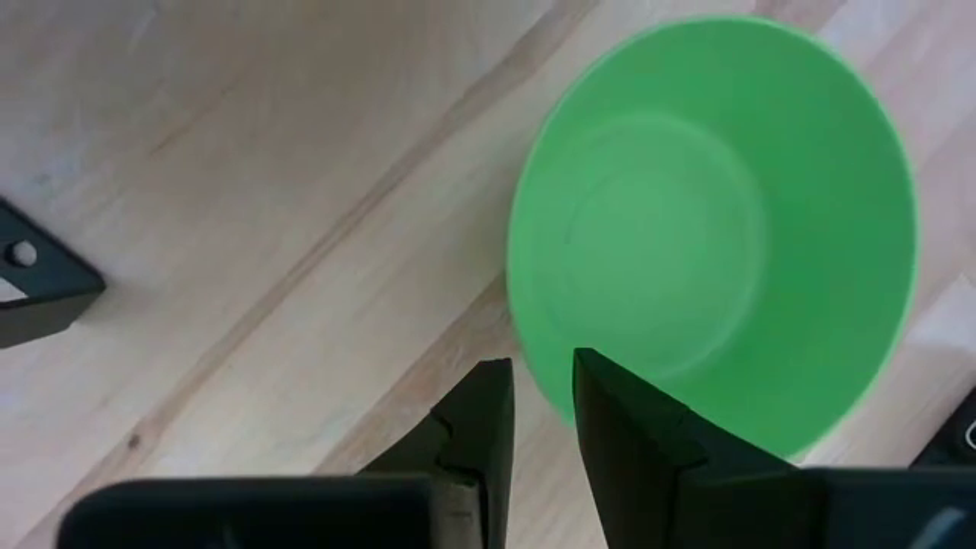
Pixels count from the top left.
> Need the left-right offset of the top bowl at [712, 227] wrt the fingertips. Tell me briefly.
7.2 cm right, more or less.
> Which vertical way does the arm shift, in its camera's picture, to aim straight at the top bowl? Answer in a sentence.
Nudge it up.
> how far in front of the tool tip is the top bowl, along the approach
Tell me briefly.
8.3 cm from the fingertips.
